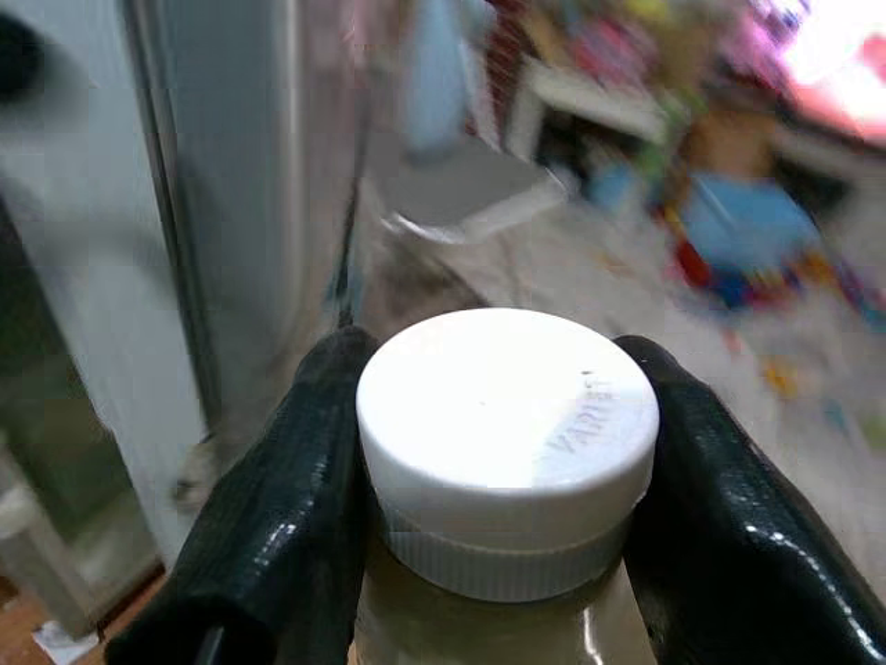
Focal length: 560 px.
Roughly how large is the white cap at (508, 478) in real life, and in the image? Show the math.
Actual size ≈ 3.9 cm
Opposite edges: (508, 309), (508, 600)
Apparent size = 600 − 309 = 291 px
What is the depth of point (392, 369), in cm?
7.1
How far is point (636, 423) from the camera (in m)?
0.064
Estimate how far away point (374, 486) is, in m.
0.066
